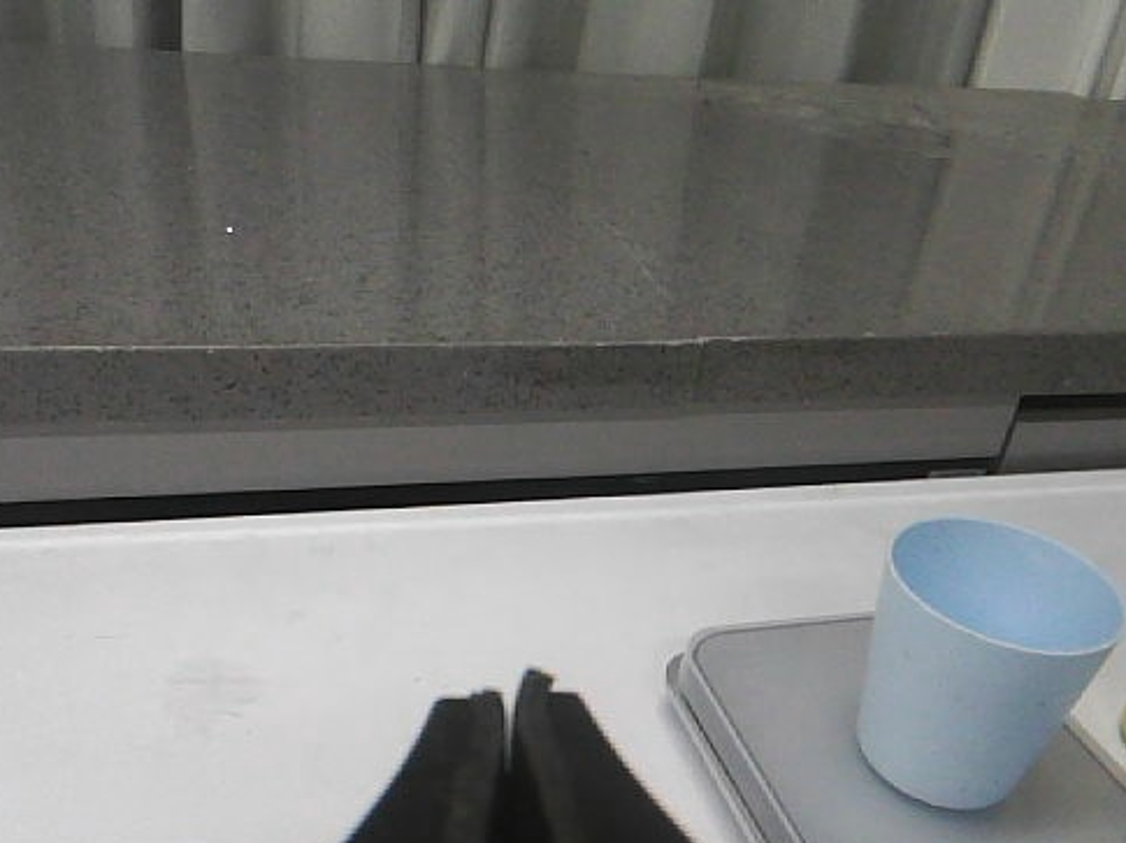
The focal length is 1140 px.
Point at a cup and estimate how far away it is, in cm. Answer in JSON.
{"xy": [992, 672], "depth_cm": 36.0}
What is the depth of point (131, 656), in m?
0.491
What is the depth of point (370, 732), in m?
0.463
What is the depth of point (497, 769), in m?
0.107
